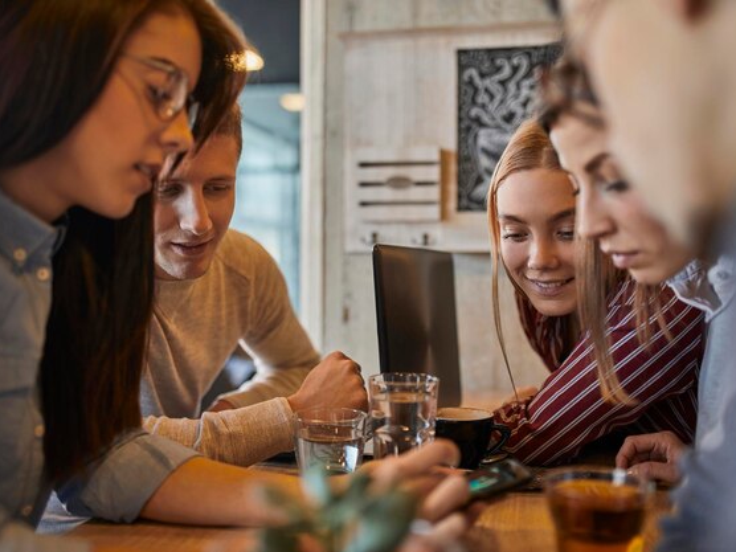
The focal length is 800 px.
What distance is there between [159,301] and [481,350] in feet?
6.10

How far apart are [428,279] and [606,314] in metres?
0.52

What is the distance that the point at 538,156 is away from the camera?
4.87 feet

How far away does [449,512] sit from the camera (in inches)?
28.2

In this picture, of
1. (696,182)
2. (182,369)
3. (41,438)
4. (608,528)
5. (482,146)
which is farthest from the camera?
(482,146)

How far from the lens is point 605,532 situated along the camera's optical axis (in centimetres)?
70

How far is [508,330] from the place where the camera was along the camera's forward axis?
319 centimetres

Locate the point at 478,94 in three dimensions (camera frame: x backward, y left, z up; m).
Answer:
(-3.21, -0.45, 0.73)

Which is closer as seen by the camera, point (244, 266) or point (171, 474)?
point (171, 474)

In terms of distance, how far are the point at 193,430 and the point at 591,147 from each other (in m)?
0.72

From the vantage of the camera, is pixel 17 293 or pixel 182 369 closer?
pixel 17 293

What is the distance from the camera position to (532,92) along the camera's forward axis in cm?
318

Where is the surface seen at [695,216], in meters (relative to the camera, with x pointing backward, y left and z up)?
(-0.54, -0.22, 0.04)

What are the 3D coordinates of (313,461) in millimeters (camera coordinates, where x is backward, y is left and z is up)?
(-1030, 71, -240)

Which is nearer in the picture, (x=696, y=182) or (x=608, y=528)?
(x=696, y=182)

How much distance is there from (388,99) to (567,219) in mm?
1977

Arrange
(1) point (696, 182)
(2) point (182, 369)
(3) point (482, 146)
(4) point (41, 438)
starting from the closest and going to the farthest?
(1) point (696, 182), (4) point (41, 438), (2) point (182, 369), (3) point (482, 146)

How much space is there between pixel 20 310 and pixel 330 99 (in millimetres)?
2721

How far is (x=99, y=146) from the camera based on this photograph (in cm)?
81

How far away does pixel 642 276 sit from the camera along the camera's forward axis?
2.80ft

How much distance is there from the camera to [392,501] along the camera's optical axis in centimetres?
50

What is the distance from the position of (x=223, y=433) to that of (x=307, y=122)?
2.42 metres

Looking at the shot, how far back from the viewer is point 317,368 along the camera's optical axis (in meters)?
1.33
